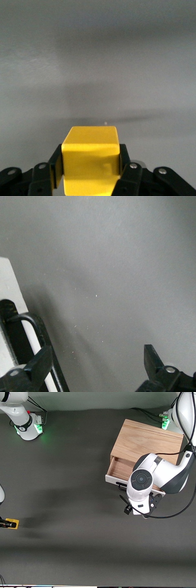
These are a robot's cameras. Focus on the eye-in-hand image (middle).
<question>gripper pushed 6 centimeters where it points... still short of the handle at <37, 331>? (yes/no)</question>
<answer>No.</answer>
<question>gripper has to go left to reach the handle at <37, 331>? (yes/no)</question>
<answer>Yes.</answer>
